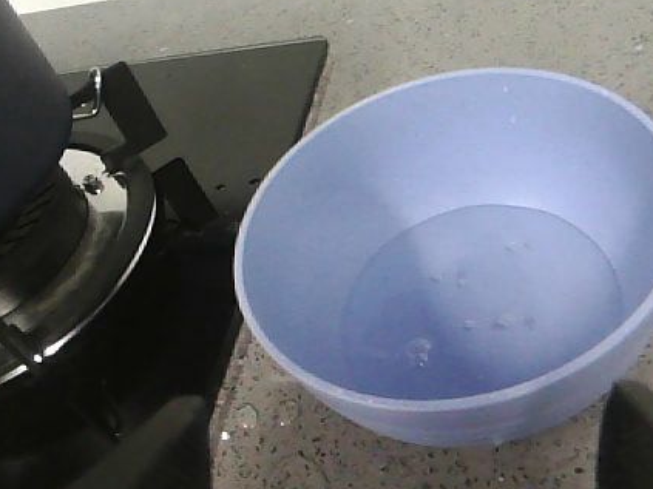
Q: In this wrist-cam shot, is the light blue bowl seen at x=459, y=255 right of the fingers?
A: Yes
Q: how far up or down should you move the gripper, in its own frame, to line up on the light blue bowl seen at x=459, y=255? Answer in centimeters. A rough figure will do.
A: 5 centimeters down
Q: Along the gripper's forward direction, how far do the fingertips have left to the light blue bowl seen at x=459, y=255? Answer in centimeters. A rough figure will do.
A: ~19 centimeters
